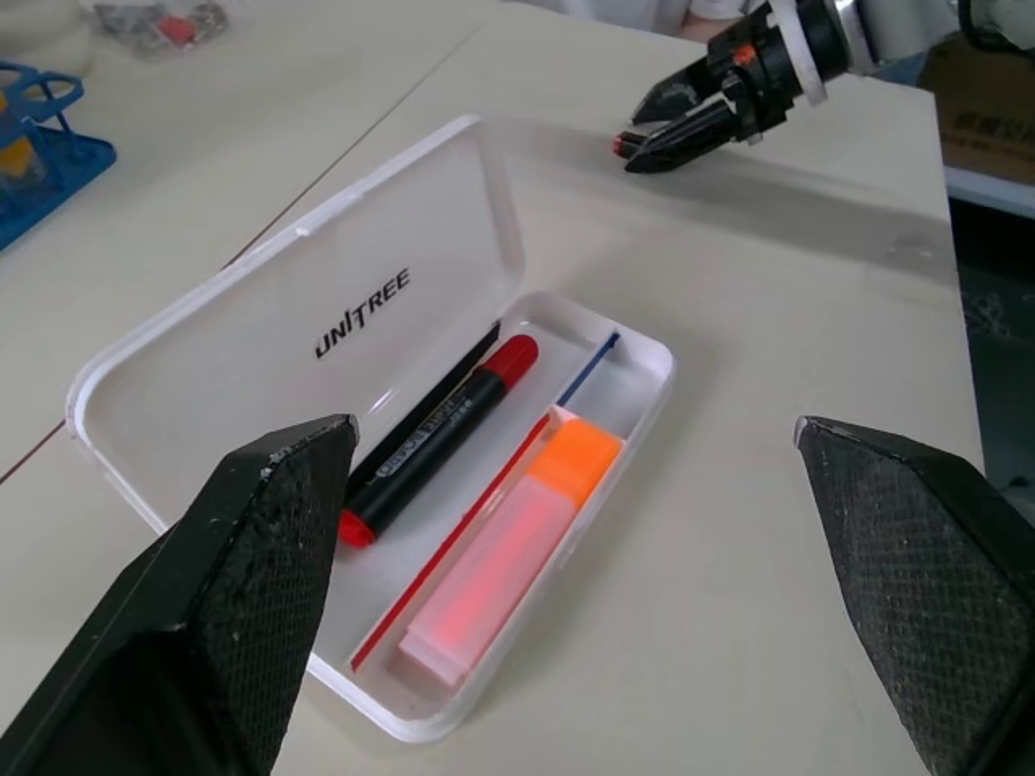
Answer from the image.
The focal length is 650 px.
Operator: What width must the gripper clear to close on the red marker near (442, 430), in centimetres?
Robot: Around 1.7 centimetres across.
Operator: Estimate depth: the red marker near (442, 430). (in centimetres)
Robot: The camera is 26.2 centimetres from the red marker near (442, 430).
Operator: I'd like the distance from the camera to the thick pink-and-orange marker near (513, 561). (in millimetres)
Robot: The thick pink-and-orange marker near (513, 561) sits about 235 millimetres away.
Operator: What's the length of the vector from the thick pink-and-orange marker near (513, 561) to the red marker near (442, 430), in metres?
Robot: The distance is about 0.061 metres.
